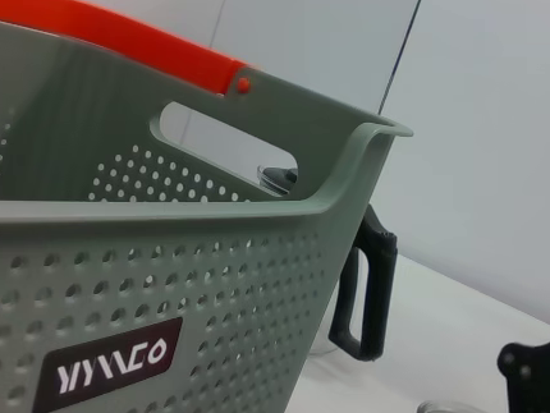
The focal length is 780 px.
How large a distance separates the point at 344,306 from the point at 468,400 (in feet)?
0.41

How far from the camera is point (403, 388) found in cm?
57.6

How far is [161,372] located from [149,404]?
0.50 inches

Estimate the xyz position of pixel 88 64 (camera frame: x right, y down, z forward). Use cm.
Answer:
(-11.6, -8.9, 49.0)

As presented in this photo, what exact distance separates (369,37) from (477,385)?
1.359 ft

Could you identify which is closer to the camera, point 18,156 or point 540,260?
point 18,156

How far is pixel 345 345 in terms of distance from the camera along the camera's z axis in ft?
1.82

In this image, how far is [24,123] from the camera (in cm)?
48.5

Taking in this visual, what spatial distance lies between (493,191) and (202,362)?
70.0 centimetres

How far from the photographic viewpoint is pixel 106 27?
1.603 feet

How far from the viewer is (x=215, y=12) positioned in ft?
2.07

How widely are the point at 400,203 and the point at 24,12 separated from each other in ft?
2.04

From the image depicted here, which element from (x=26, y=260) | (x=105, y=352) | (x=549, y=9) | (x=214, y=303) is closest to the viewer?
(x=26, y=260)

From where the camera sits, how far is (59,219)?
0.20 metres

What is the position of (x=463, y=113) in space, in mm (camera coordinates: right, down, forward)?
(230, -114, 943)

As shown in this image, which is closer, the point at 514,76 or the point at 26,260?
the point at 26,260

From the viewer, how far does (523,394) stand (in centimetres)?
39.5

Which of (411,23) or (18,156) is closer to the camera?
(18,156)

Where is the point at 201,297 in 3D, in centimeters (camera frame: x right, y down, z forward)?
(-2.7, 3.3, 28.4)

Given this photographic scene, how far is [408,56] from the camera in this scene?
3.187ft

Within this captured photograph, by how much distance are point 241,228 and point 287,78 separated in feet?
1.63

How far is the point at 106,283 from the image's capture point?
9.27 inches

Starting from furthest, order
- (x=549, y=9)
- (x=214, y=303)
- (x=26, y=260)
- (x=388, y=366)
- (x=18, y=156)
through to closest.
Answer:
1. (x=549, y=9)
2. (x=388, y=366)
3. (x=18, y=156)
4. (x=214, y=303)
5. (x=26, y=260)
